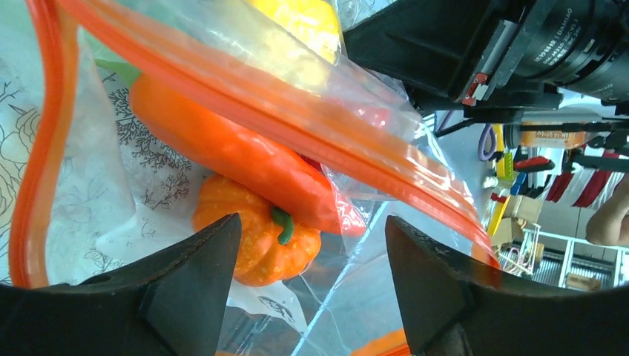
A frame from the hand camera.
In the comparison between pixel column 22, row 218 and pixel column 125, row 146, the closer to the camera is pixel column 22, row 218.
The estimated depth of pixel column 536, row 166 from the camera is 87.2 centimeters.
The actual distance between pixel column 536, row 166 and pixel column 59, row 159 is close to 102.8 centimeters.
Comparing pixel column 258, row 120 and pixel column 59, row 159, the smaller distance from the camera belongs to pixel column 258, row 120.
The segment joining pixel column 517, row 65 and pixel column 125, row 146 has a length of 23.9 centimeters.
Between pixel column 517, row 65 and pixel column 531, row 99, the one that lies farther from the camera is pixel column 531, row 99.
